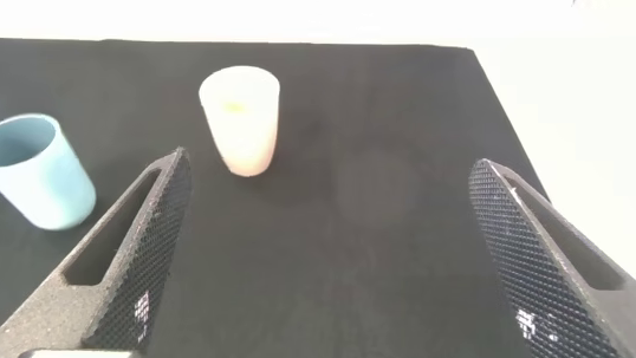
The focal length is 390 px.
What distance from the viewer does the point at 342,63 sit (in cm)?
60.3

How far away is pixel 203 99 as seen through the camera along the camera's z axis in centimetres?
37.9

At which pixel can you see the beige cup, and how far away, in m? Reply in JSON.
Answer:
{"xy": [242, 119], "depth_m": 0.369}

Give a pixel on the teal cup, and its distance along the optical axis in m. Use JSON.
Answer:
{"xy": [34, 171], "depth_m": 0.322}

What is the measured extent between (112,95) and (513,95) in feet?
1.878

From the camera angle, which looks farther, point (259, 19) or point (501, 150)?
point (259, 19)

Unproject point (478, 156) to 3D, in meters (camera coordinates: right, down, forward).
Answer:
(0.196, -0.027, 0.476)

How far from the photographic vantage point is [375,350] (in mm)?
320

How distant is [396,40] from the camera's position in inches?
25.96

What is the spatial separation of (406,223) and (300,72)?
0.296 m

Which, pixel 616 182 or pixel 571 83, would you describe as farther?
pixel 571 83

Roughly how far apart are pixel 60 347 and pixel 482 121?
53.9 cm

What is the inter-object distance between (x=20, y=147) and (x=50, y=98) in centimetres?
19.7

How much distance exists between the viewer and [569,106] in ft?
1.820

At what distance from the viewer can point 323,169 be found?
17.85 inches

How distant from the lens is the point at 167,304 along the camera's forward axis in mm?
338

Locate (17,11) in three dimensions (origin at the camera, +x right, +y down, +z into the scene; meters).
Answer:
(-0.542, -0.303, 0.670)

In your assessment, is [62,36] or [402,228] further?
[62,36]

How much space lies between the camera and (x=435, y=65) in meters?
0.610
